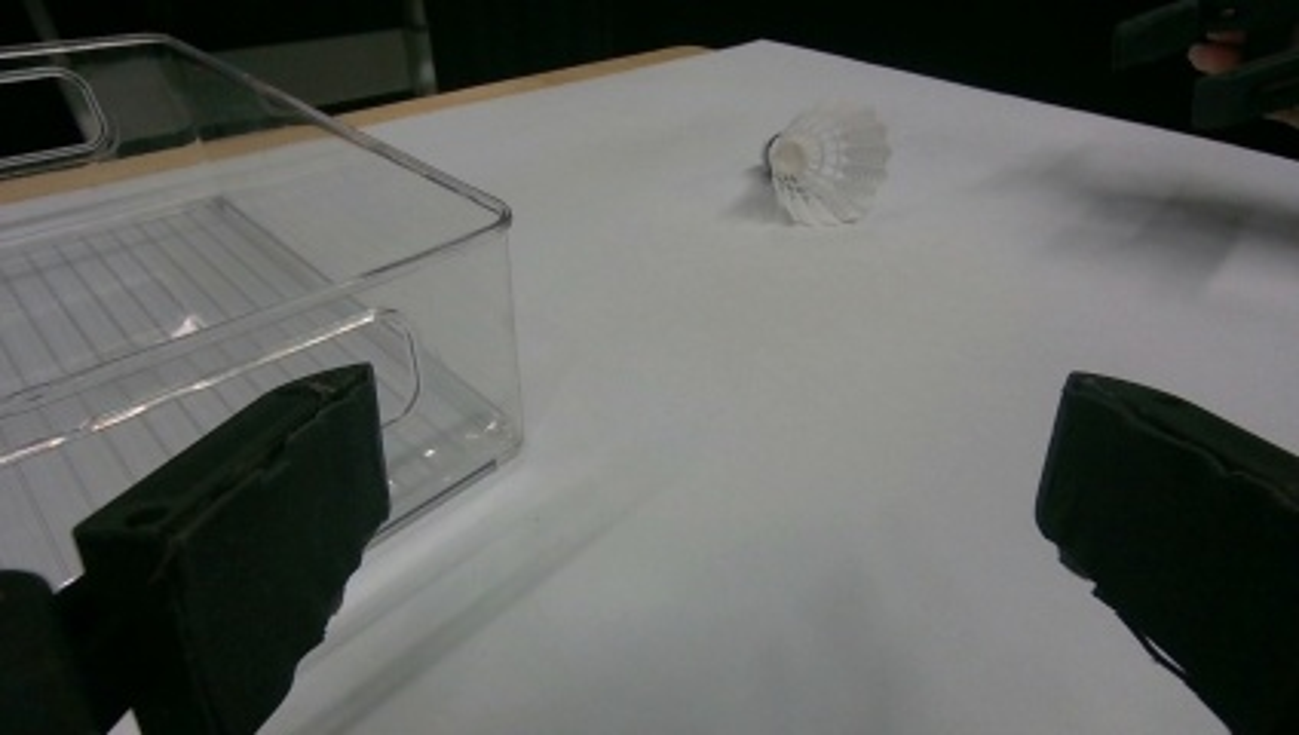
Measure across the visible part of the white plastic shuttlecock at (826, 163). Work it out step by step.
Actual size ≈ 6.2 cm
Edge pixels: (767, 163), (883, 163)
Size in the image = 883 - 767 = 116 px
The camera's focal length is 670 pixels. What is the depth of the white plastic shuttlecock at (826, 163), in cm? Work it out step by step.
Distance = focal length · actual size / size in the image = 670 · 6.2 / 116 = 35.8 cm
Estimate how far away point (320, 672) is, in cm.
15.0
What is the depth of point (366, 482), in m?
0.08
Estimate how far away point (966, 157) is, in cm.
44.4
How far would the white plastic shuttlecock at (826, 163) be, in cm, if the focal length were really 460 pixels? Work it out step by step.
Distance = focal length · actual size / size in the image = 460 · 6.2 / 116 = 24.6 cm
